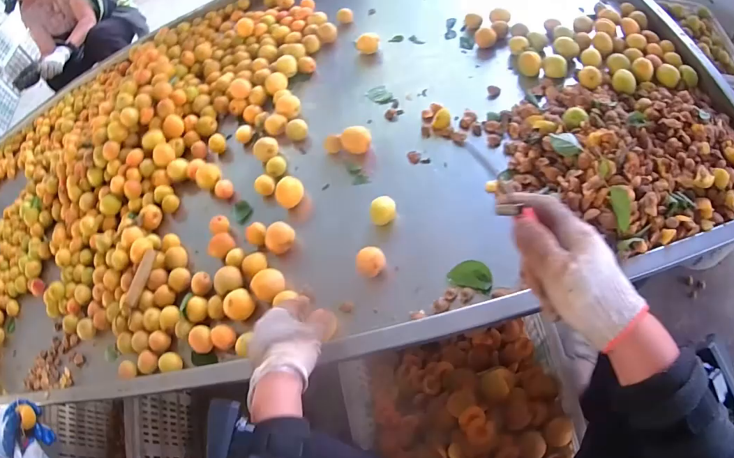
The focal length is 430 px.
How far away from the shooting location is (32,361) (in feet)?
2.24

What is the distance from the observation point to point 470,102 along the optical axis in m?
0.71

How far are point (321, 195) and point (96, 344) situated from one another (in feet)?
1.59

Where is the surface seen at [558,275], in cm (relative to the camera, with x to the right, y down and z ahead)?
(14.2, 3.3, 29.5)

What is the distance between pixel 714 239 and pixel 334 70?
76.5cm

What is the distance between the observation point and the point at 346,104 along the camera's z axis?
789 millimetres

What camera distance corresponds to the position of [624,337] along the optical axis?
0.871 feet

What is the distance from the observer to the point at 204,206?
30.05 inches

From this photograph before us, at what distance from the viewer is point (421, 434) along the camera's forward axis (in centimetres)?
65.0

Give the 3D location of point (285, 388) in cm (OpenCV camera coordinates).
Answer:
(-8.0, 15.5, 39.4)

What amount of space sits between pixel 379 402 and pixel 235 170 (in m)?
0.51

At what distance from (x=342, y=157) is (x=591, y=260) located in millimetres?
503

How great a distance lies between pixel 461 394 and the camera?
2.204 ft

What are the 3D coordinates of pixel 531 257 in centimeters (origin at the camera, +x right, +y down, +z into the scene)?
(12.5, 2.1, 31.0)

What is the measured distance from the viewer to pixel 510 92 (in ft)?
2.33

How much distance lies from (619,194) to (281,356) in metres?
0.45

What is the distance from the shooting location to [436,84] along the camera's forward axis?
750 mm
